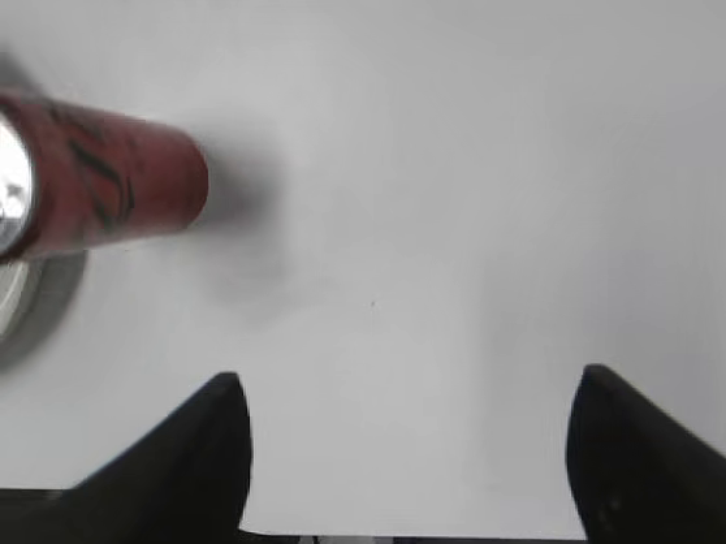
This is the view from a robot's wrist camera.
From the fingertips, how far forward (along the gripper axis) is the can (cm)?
12.1 cm
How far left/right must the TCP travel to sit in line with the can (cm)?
Left by 10.8 cm
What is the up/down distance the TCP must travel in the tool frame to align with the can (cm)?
Up by 1.7 cm
